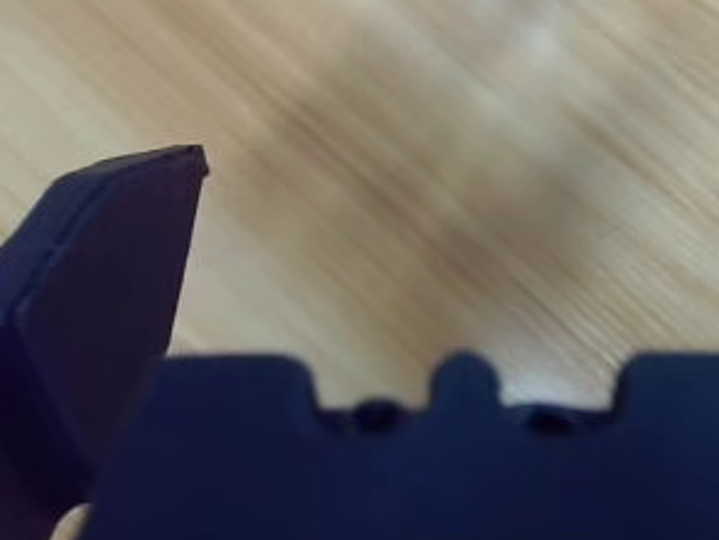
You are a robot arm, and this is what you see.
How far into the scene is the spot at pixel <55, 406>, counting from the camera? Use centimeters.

Approximately 8.5 centimeters

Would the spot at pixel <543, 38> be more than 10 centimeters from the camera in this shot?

Yes

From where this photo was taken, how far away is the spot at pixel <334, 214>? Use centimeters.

Approximately 23.8 centimeters

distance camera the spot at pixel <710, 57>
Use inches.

Approximately 8.9 inches

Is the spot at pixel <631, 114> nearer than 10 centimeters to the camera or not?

No

